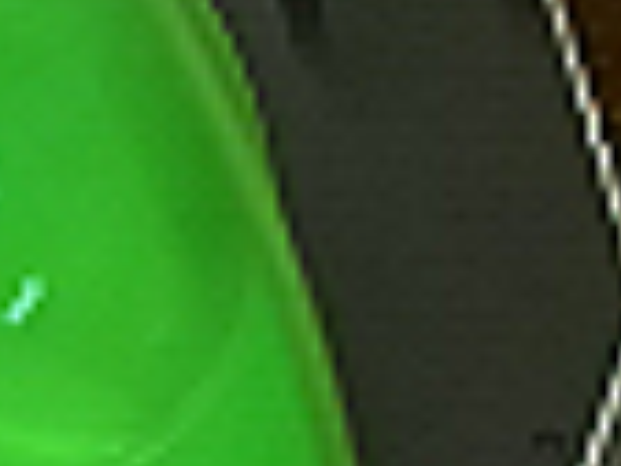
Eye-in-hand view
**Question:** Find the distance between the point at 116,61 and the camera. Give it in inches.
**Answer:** 6.0

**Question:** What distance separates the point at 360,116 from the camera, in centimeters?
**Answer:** 44.6

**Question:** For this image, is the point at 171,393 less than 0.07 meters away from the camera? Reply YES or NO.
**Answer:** NO

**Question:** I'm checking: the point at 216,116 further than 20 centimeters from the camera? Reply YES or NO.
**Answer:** NO

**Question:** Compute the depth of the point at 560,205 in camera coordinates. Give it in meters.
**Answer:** 0.431

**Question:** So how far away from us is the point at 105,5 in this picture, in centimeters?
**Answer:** 14.8

